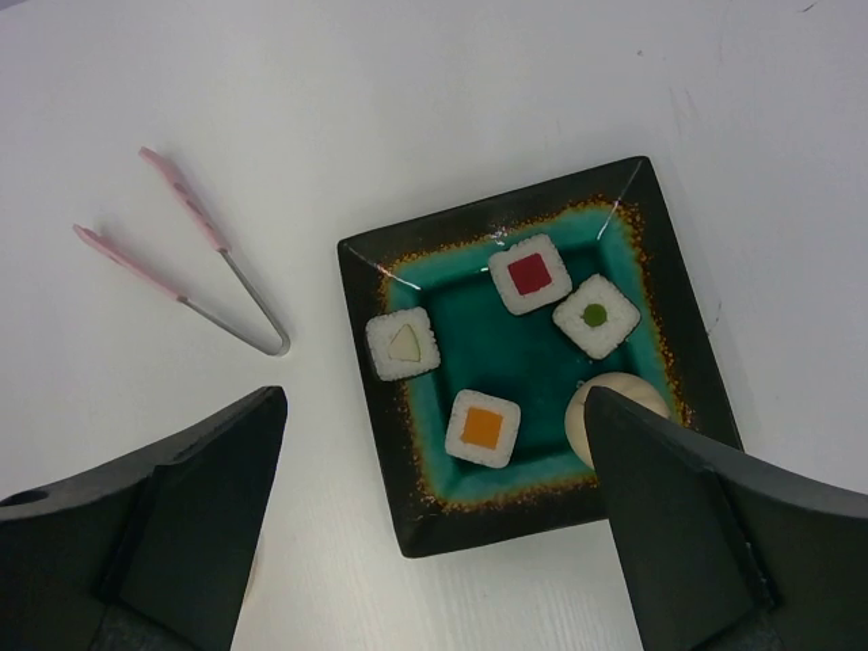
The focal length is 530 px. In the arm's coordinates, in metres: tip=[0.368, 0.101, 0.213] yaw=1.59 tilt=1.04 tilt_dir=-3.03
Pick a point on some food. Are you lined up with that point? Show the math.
Food: pixel (482, 427)
Going straight down, the gripper lands at: (481, 410)
Error right in the picture ≈ 0.000 m
Error up in the picture ≈ -0.010 m
Picture right, in the arm's axes = (cos(yaw), sin(yaw)) = (cos(1.59), sin(1.59)) = (-0.019, 1.000)
Picture up, in the arm's axes = (-sin(yaw), cos(yaw)) = (-1.000, -0.019)
Move = error right × picture right + error up × picture up = 0.000 × (-0.019, 1.000) + (-0.010) × (-1.000, -0.019) = (0.010, 0.000) m
New position = tip + move = (0.368, 0.101) + (0.010, 0.000) = (0.378, 0.101) m
Length of the move = √(0.010² + 0.000²) = 0.010 m
Lined up (within 0.02 m)? 0.010 < 0.02, so yes
